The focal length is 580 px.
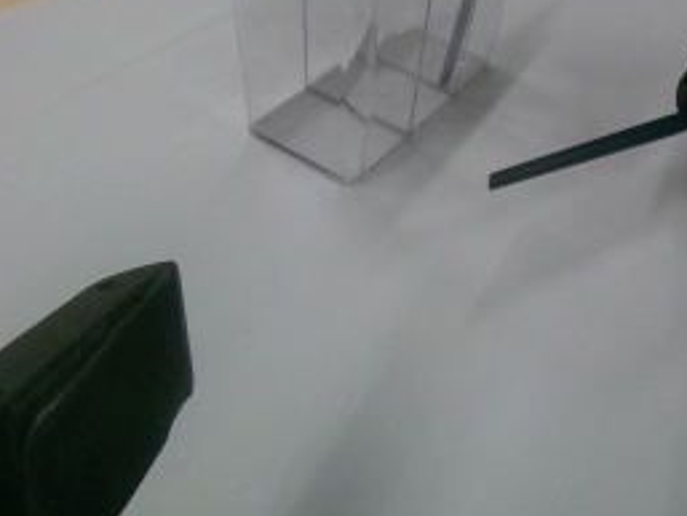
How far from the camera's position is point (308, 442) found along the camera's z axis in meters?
0.169

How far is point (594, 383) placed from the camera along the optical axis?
183 mm

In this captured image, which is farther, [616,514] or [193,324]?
[193,324]

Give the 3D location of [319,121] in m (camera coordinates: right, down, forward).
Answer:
(-0.009, -0.053, 0.227)

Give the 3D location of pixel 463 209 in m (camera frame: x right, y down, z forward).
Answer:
(0.049, -0.020, 0.232)

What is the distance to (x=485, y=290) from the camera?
20.6cm

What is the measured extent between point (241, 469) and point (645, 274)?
161 mm

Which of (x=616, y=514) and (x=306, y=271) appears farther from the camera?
(x=306, y=271)

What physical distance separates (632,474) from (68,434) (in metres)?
0.157

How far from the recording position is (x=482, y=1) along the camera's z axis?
249mm

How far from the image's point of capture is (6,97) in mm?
267

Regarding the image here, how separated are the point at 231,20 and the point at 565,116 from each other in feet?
0.610

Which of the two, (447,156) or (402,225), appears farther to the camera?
(447,156)

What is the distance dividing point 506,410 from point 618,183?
0.423 feet

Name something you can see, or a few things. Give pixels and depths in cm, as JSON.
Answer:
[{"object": "box", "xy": [367, 44], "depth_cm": 19.3}, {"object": "held stick", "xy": [594, 151], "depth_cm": 20.4}]

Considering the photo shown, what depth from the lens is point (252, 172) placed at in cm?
24.2

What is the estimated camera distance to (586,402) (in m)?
0.178

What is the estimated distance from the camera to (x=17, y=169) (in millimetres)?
238
